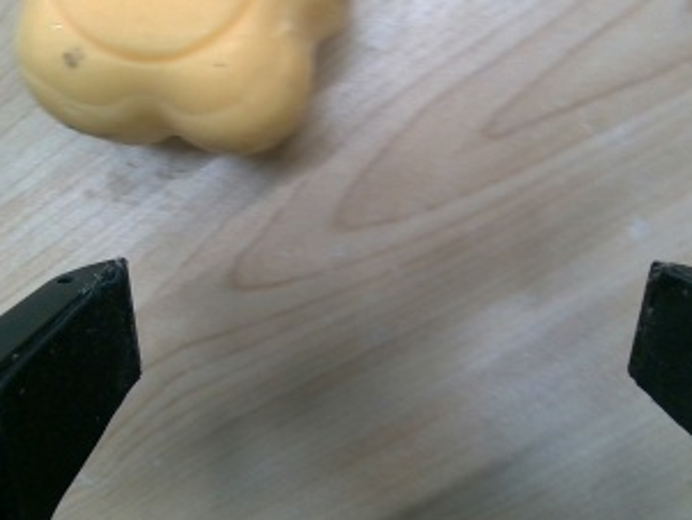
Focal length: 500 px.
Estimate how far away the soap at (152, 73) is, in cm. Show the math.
Physical span ≈ 4.9 cm
Opposite edges: (21, 73), (313, 73)
Span in the image = 313 − 21 = 292 px
Depth = focal length × physical span ÷ span in the image = 500 × 4.9 ÷ 292 = 8.4 cm
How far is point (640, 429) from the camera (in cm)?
11.7
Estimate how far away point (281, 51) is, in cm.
8.0
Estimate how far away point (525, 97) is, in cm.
10.8
